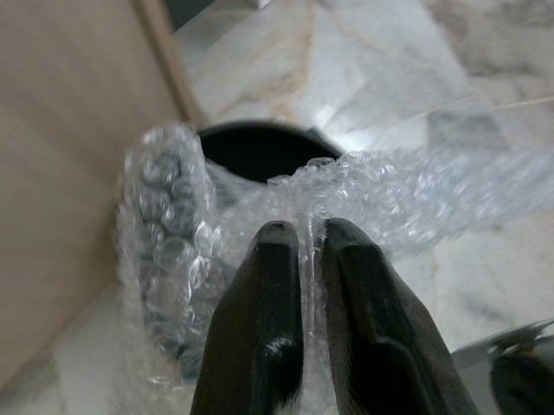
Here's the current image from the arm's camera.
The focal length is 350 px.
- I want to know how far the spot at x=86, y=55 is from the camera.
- 23.9 cm
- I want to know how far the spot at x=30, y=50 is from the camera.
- 20.7 cm
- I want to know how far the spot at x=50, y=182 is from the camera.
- 29.3 cm
